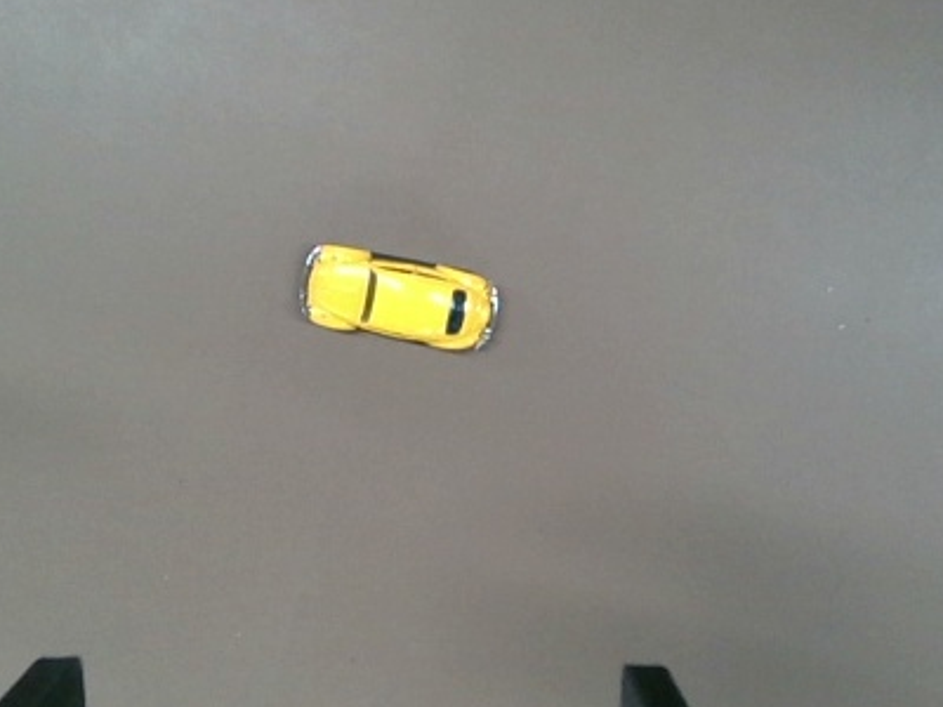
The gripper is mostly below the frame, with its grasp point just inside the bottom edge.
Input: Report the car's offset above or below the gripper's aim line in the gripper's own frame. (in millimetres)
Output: 50 mm up
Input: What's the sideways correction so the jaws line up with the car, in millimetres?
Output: 4 mm to the right
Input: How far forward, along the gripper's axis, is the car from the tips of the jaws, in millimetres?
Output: 345 mm
